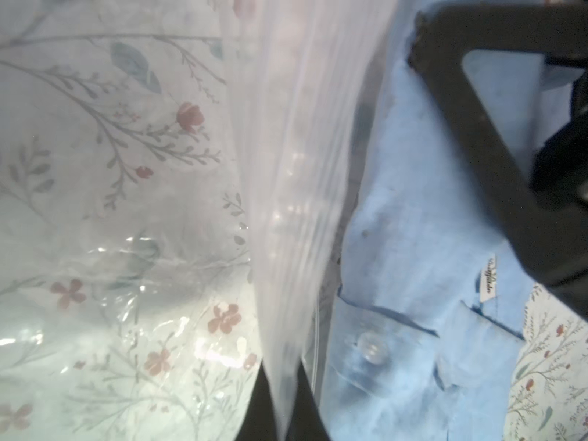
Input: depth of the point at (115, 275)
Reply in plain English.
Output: The point at (115, 275) is at a depth of 10.6 centimeters.
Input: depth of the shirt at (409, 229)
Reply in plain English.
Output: The shirt at (409, 229) is at a depth of 9.5 centimeters.
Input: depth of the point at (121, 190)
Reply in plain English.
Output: The point at (121, 190) is at a depth of 10.2 centimeters.
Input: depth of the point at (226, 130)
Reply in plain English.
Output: The point at (226, 130) is at a depth of 11.3 centimeters.
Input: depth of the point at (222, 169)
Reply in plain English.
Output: The point at (222, 169) is at a depth of 11.5 centimeters.
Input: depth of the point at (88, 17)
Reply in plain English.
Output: The point at (88, 17) is at a depth of 9.1 centimeters.
